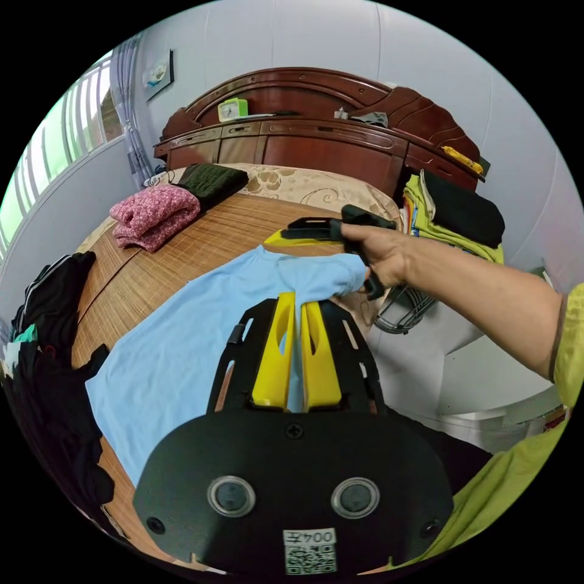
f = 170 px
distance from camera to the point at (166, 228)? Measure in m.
0.401 m
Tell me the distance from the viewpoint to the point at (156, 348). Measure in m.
0.229 m
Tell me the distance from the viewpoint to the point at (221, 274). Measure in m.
0.323 m
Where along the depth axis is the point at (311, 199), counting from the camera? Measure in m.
0.574 m
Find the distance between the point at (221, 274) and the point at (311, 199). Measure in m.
0.457 m
